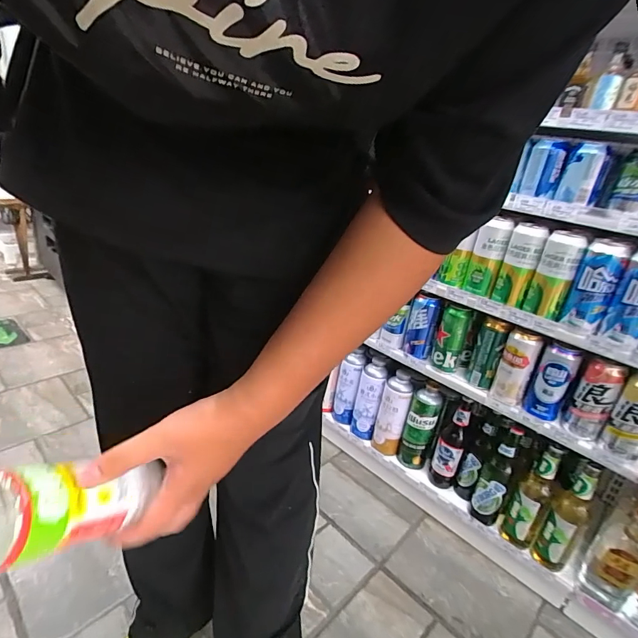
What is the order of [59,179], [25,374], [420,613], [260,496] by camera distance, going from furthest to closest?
1. [25,374]
2. [420,613]
3. [260,496]
4. [59,179]

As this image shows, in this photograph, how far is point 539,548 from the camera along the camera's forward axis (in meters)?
0.863

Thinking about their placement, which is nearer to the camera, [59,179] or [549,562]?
[59,179]

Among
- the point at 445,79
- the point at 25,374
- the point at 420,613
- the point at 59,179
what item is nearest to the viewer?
the point at 445,79

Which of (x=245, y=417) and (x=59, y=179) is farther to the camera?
(x=59, y=179)

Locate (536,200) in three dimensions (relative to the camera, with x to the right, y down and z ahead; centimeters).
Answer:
(41.2, -22.4, 76.2)

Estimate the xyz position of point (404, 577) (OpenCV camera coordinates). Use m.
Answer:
(0.195, 0.591, 0.905)

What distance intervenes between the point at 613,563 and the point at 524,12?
96.9 centimetres

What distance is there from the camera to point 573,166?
0.719 metres

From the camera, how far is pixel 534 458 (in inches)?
35.35

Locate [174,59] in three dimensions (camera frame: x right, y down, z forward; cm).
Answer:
(-7.5, -13.4, 21.1)

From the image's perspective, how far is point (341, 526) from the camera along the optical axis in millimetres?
1025

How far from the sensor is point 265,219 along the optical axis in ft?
1.295

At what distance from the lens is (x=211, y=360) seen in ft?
1.589

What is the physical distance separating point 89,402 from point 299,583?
1024 millimetres

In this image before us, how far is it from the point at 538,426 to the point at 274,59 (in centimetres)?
85.4

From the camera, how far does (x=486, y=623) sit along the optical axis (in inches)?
32.35

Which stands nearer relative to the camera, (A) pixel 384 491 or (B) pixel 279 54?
(B) pixel 279 54

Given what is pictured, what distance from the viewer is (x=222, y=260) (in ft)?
1.343

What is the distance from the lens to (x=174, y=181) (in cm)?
40.1

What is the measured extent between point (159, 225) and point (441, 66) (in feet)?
0.980

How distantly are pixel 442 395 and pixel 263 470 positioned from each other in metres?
0.697

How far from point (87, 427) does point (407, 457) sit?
93.4 centimetres
